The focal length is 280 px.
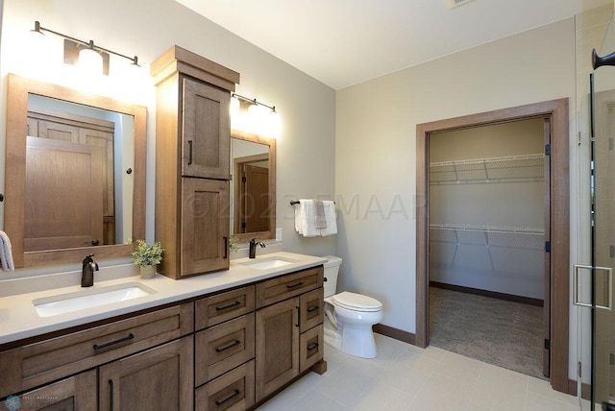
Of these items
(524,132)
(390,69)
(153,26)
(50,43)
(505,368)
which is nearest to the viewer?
(50,43)

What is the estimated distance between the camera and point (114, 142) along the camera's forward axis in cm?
164

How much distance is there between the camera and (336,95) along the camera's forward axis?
3.28 m

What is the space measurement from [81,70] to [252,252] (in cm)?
155

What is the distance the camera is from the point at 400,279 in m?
2.77

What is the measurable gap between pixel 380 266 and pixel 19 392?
8.59ft

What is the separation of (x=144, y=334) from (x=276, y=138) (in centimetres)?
184

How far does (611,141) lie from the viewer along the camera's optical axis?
57.4 inches

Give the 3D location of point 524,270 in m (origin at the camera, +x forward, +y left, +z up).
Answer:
(3.66, -2.82, -0.85)

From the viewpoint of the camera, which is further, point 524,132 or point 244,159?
point 524,132

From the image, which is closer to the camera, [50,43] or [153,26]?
[50,43]

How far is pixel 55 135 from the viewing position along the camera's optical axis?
4.73 feet

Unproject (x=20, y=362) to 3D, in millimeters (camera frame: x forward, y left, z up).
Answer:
(926, 947, -518)

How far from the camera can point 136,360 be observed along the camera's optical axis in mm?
1189

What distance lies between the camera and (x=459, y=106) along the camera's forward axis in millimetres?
2459

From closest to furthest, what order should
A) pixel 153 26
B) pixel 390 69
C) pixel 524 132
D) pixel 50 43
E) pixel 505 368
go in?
pixel 50 43 < pixel 153 26 < pixel 505 368 < pixel 390 69 < pixel 524 132

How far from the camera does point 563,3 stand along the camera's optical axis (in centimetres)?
186

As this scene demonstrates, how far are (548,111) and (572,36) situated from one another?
53 cm

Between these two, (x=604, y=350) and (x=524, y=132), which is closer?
(x=604, y=350)

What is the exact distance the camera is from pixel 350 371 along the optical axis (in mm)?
2219

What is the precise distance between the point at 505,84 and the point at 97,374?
123 inches

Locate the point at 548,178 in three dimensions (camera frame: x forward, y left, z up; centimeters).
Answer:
(209, -180, 20)

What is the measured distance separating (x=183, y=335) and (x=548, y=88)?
2884mm
